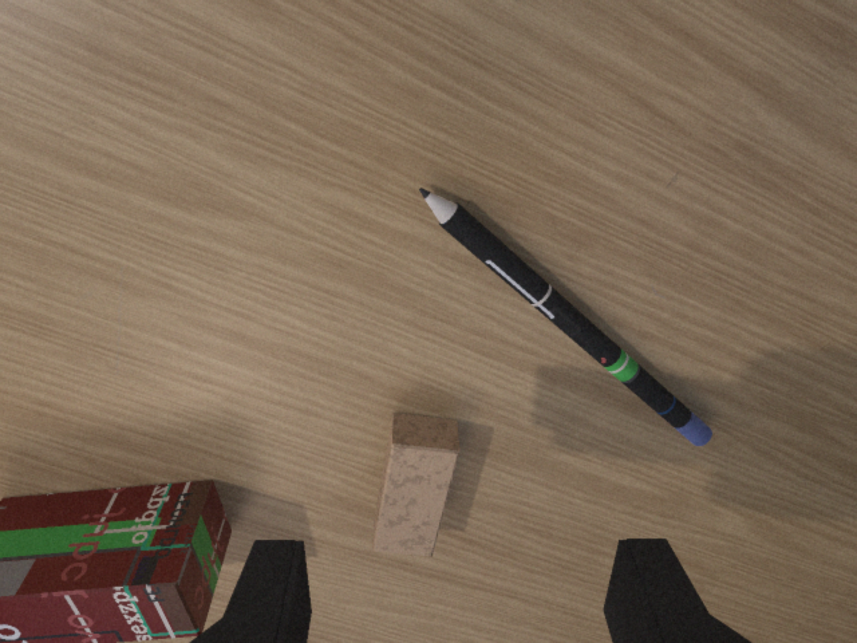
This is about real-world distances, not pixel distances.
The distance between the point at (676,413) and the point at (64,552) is 207 mm.
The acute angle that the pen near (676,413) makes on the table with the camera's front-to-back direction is 45°.
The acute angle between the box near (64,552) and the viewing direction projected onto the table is 87°.
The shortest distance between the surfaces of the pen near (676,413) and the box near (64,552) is 129 mm.
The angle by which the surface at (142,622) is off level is 0°.
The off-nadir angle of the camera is 32°.
